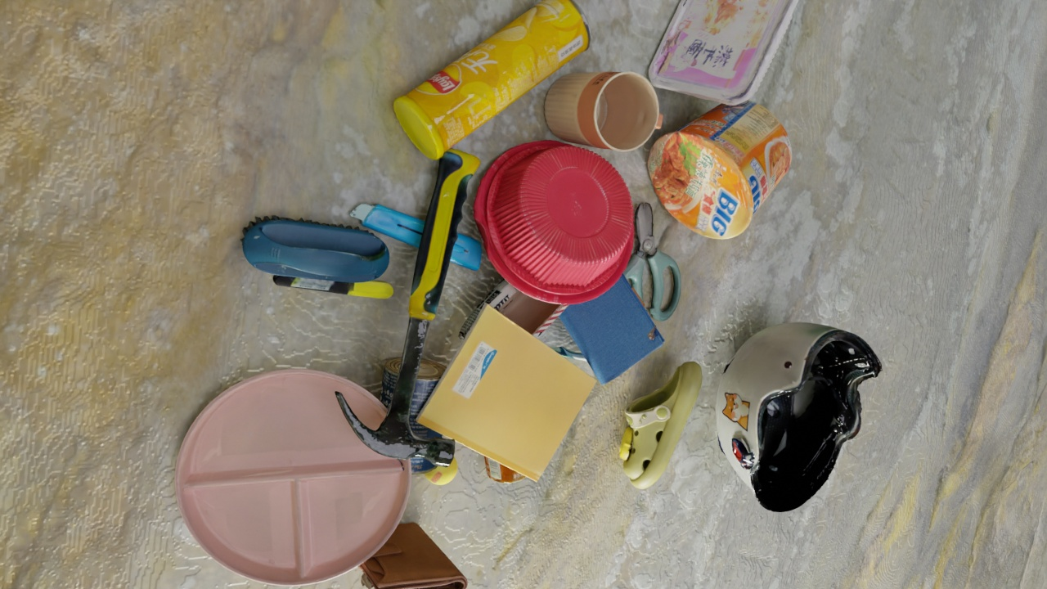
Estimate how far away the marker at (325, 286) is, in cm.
77.5
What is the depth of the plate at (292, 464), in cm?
76.6
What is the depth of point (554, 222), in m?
0.78
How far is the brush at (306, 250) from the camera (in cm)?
72.9
